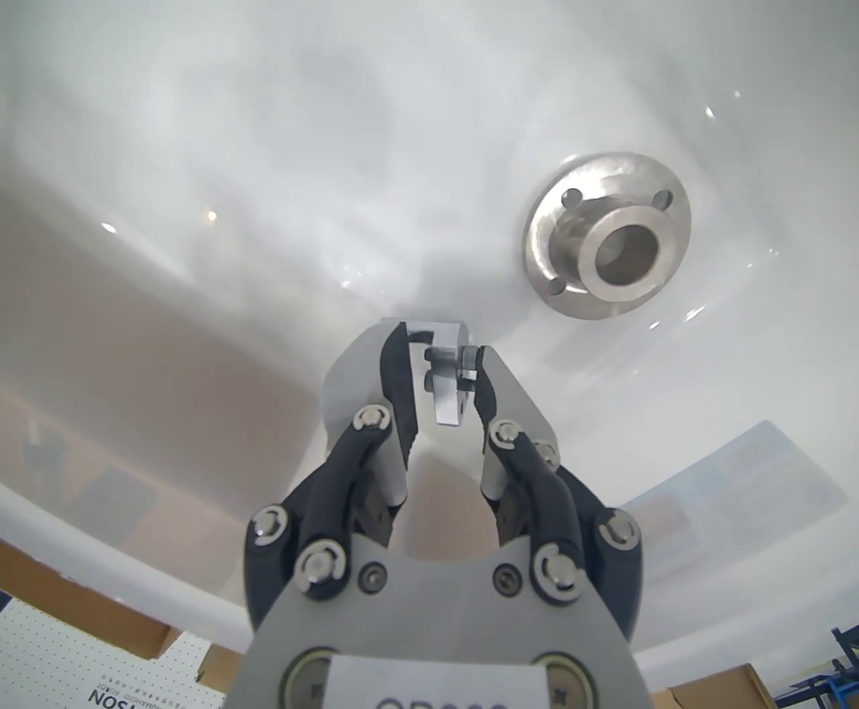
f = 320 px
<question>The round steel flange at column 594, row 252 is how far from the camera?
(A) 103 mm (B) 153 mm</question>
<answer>A</answer>
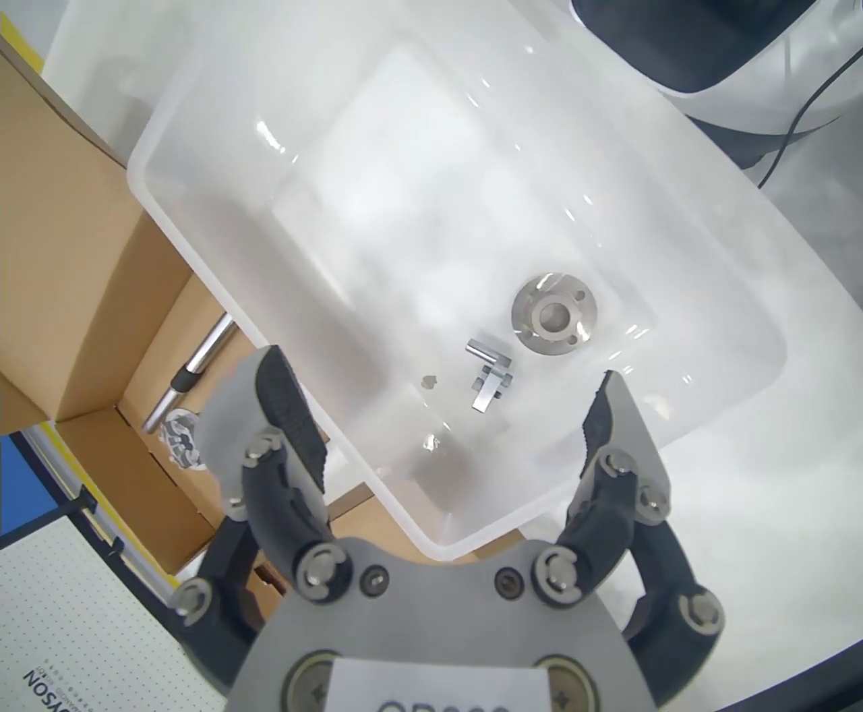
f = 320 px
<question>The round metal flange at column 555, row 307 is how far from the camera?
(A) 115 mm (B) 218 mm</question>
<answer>B</answer>
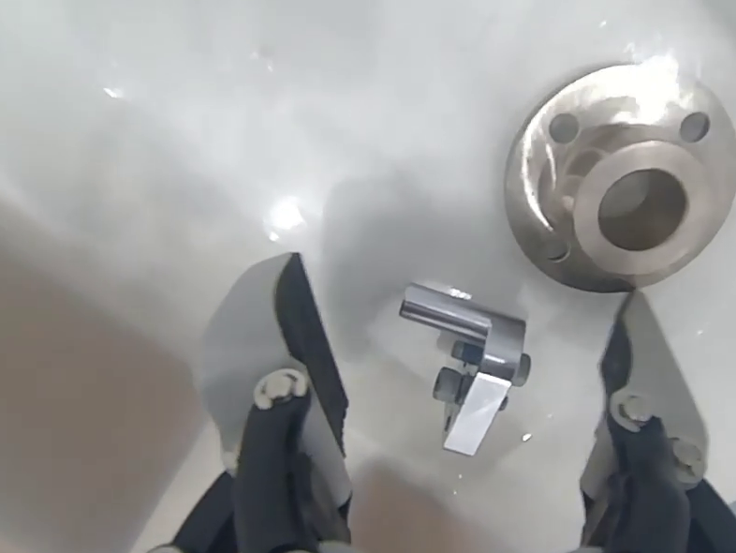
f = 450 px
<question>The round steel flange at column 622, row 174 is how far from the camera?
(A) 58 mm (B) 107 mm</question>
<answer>B</answer>
